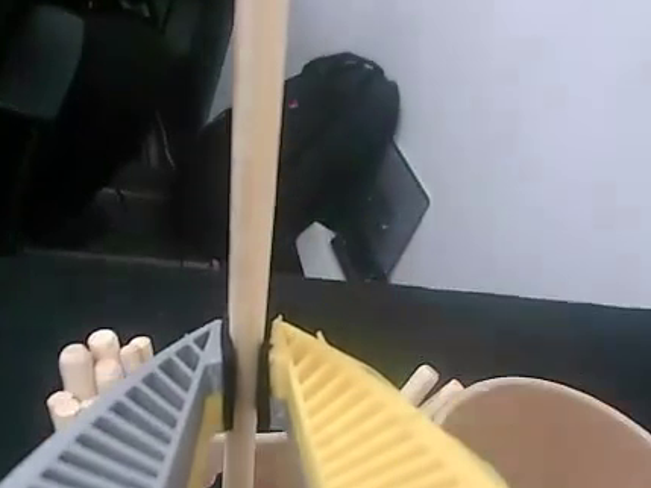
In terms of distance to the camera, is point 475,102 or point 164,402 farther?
point 475,102

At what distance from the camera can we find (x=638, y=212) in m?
0.763

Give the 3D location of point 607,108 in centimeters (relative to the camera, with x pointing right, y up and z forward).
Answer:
(31.3, 15.1, 77.3)

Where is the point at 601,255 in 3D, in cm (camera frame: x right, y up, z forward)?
(31.5, -1.3, 80.0)

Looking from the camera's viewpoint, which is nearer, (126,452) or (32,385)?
(126,452)

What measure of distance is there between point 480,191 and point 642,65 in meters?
0.252

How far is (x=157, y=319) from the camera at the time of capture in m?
0.414

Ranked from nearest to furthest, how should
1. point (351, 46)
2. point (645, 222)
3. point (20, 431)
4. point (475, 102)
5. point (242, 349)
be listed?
1. point (242, 349)
2. point (20, 431)
3. point (645, 222)
4. point (475, 102)
5. point (351, 46)

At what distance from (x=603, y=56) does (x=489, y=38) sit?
0.518 feet

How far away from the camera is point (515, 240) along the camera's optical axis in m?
0.886

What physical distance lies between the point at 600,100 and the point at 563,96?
45mm

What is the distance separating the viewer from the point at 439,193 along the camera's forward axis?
0.971m

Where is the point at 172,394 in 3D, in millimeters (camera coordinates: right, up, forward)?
(-23, -23, 105)

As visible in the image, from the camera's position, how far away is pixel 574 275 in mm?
828

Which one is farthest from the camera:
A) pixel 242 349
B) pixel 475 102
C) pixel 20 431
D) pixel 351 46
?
pixel 351 46

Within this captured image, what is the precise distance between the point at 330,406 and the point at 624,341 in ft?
1.729

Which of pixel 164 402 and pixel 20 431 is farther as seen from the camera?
pixel 20 431

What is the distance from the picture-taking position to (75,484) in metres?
0.085

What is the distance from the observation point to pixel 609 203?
78.5 centimetres

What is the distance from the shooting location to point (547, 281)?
0.856 m

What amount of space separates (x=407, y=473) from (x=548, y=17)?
0.826 metres

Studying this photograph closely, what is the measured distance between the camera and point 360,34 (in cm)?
105.0

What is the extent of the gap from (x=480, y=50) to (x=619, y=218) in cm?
28.1
